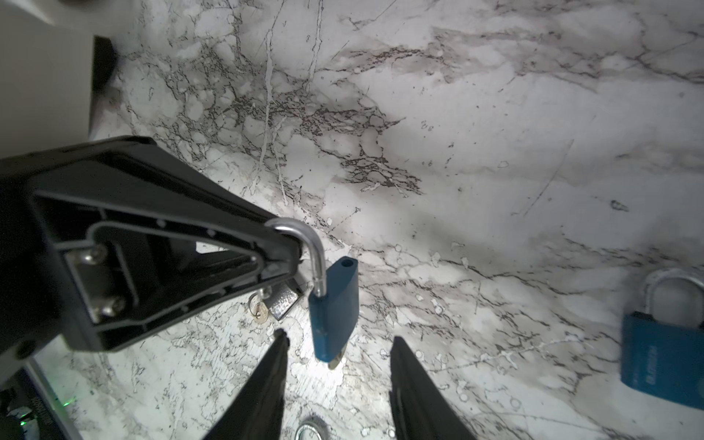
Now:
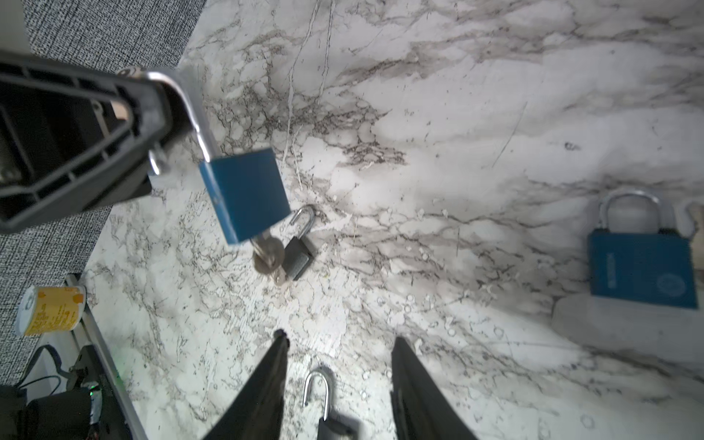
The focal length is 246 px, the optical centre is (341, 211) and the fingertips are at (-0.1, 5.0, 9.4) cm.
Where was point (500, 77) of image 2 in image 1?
[545, 100]
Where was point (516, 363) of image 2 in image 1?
[531, 437]
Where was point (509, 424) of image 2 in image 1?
out of view
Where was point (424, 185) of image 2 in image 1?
[441, 224]
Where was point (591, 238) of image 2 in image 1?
[630, 321]
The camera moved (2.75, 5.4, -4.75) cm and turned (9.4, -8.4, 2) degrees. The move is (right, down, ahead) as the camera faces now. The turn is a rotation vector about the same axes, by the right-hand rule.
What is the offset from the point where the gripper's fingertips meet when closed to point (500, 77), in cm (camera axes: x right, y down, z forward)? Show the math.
Same point in image 1: (545, 100)
Lens distortion: small
Corrected for the turn = (545, 100) rotated by (-9.4, 8.4, -2) degrees = (594, 126)
Disparity in x = 594 − 500 = 94 px
Pixels from centre = 594 − 341 = 253 px
Depth = (focal length × move right − pixels from centre × move ahead) / disparity = (246 × 2.75 − 253 × (-4.75)) / 94 = (676.5 − (-1201.75)) / 94 = 1878.25 / 94 = 20.0 cm
Right of the camera ≈ 13.0 cm
Down from the camera ≈ -10.2 cm
Offset = (right, down, depth) − fingertips = (13.0, -10.2, 20.0) − (-0.1, 5.0, 9.4) = (13.1, -15.2, 10.6) cm
Between the fingers? no
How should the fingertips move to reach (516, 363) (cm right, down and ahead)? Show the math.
Same point in image 1: (531, 437)
Lens distortion: small
Corrected for the turn = (531, 437) rotated by (-9.4, 8.4, -2) degrees = (662, 566)
Disparity in y = 566 − 363 = 203 px
Pixels from centre = 566 − 211 = 355 px
Depth = (focal length × move down − pixels from centre × move ahead) / disparity = (246 × 5.4 − 355 × (-4.75)) / 203 = (1328.4 − (-1686.25)) / 203 = 3014.65 / 203 = 14.9 cm
Right of the camera ≈ 10.6 cm
Down from the camera ≈ 8.7 cm
Offset = (right, down, depth) − fingertips = (10.6, 8.7, 14.9) − (-0.1, 5.0, 9.4) = (10.7, 3.7, 5.5) cm
Between the fingers? no
